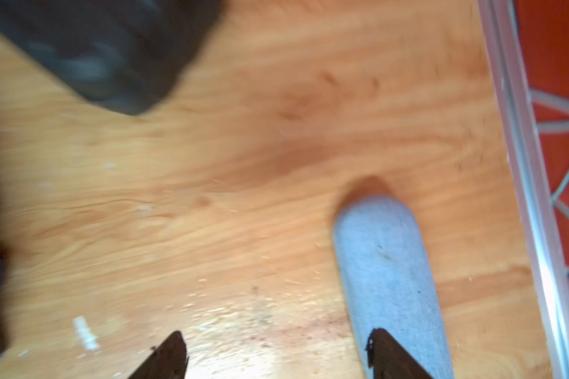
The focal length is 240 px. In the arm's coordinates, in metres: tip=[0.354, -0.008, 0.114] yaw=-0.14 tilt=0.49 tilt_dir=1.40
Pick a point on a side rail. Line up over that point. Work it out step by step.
Side rail: pixel (521, 184)
Going straight down, the gripper lands at: (274, 273)
Offset right in the image ≈ 0.219 m
Offset up in the image ≈ 0.069 m
Image right, in the arm's axes = (cos(yaw), sin(yaw)) = (cos(-0.14), sin(-0.14)) = (0.990, -0.140)
Image up, in the arm's axes = (-sin(yaw), cos(yaw)) = (0.140, 0.990)
Move = offset right × image right + offset up × image up = 0.219 × (0.990, -0.140) + 0.069 × (0.140, 0.990) = (0.226, 0.038) m
Target = tip + move = (0.354, -0.008) + (0.226, 0.038) = (0.580, 0.030) m
Length of the move = √(0.226² + 0.038²) = 0.229 m
Lined up before moving (within 0.02 m)? 0.229 ≥ 0.02, so no
